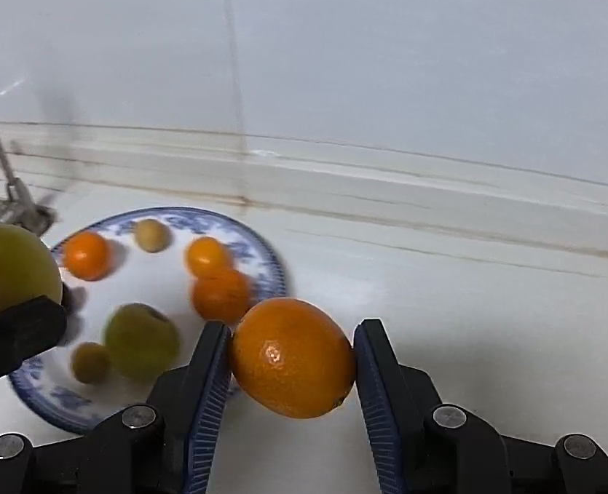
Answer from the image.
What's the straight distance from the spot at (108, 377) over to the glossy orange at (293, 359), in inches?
8.0

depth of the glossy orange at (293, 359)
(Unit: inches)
4.3

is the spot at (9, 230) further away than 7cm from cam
Yes

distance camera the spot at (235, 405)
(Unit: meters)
0.257

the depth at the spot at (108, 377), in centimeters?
26.3

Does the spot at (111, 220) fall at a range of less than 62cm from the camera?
Yes

